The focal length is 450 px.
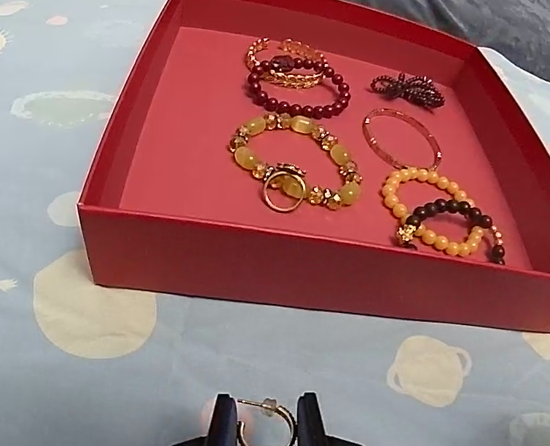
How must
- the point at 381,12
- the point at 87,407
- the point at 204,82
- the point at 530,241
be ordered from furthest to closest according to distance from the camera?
the point at 381,12
the point at 204,82
the point at 530,241
the point at 87,407

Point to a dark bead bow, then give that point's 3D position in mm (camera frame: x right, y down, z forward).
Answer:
[406, 90], at (98, -103, 321)

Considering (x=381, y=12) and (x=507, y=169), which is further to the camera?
(x=381, y=12)

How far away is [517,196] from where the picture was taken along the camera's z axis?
10.47 inches

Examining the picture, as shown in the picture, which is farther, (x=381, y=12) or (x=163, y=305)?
(x=381, y=12)

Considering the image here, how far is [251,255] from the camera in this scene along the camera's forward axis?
6.16 inches

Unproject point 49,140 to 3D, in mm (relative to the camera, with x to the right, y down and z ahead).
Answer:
(-122, -49, 221)

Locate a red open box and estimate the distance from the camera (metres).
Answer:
(315, 271), 0.165 metres

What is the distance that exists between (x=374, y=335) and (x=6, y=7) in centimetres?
40.1

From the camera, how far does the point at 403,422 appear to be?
0.164 metres

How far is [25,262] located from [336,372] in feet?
0.459

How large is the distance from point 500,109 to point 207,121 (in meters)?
0.209

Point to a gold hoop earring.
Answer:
[264, 433]

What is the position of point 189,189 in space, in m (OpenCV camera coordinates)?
(-0.041, -0.017, 0.217)

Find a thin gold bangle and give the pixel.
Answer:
[402, 137]

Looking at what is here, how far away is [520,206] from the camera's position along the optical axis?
0.261 meters

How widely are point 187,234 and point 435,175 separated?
6.89 inches

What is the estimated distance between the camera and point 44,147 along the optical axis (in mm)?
217

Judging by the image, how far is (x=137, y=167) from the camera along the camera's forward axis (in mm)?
218

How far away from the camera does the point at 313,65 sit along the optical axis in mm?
297

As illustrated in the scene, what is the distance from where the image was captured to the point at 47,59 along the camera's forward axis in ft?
0.888

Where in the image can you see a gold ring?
(284, 190)
